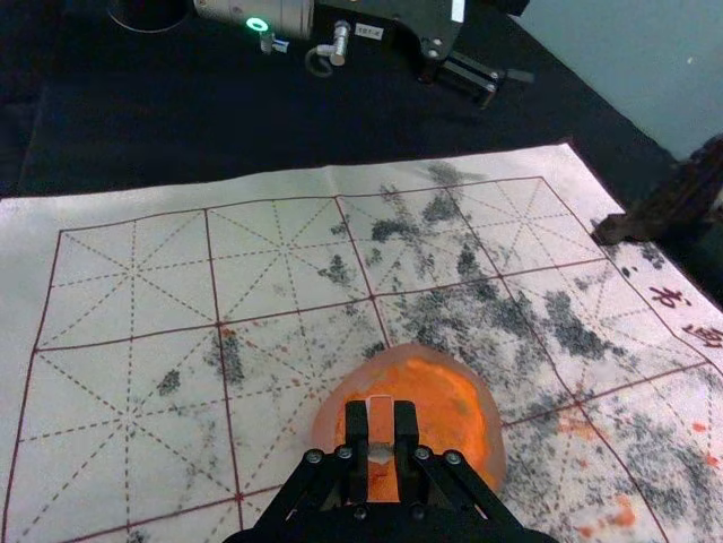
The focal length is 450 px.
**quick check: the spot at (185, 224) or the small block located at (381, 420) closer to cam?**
the small block located at (381, 420)

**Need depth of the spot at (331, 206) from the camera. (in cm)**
34.5 cm

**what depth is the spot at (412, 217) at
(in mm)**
350 mm

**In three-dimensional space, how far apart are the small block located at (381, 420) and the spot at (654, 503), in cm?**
17.7 cm

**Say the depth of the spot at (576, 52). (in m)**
0.544 m

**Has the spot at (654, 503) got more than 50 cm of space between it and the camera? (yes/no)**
no

